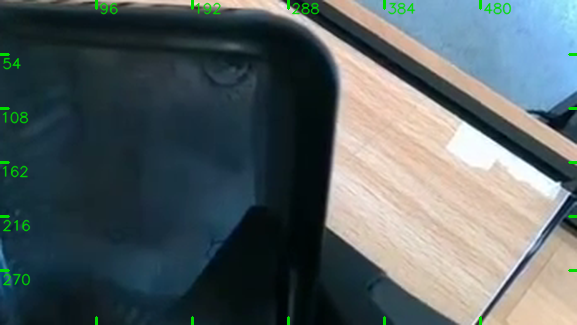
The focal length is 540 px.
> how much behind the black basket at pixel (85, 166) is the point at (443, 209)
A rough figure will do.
8 centimetres
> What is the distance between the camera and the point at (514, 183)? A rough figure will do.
23 centimetres
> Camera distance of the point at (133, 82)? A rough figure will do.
13 centimetres
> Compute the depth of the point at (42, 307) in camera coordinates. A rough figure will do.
17 centimetres
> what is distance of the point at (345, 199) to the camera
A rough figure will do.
23 centimetres
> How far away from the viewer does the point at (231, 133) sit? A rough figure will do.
13 centimetres
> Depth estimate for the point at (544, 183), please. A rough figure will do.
24 centimetres
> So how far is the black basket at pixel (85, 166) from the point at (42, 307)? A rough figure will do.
6 centimetres
